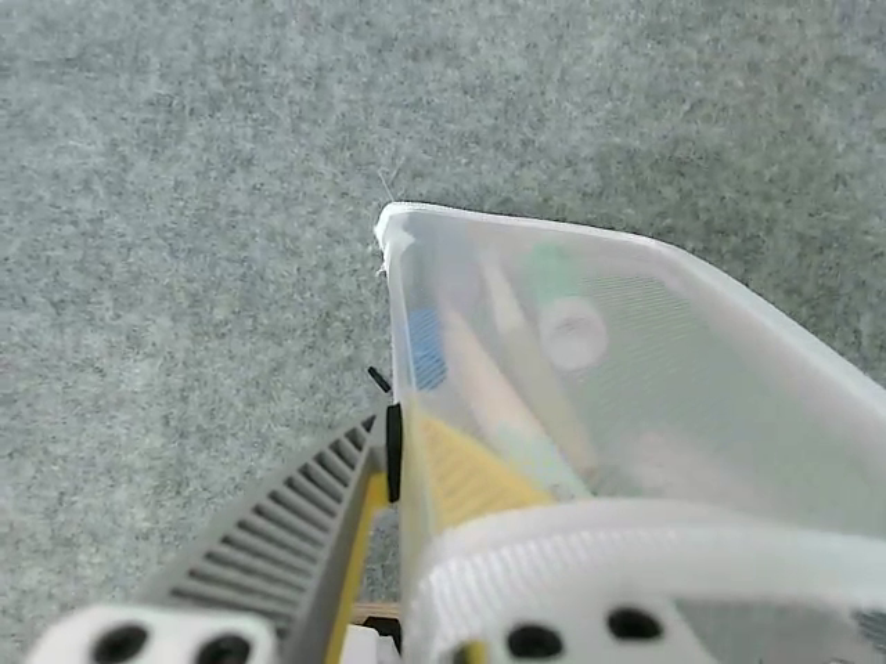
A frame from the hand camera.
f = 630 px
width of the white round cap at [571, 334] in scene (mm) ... 21
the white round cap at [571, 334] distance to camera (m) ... 0.204
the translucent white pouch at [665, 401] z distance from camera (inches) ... 7.7
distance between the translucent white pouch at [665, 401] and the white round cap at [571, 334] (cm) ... 3.5
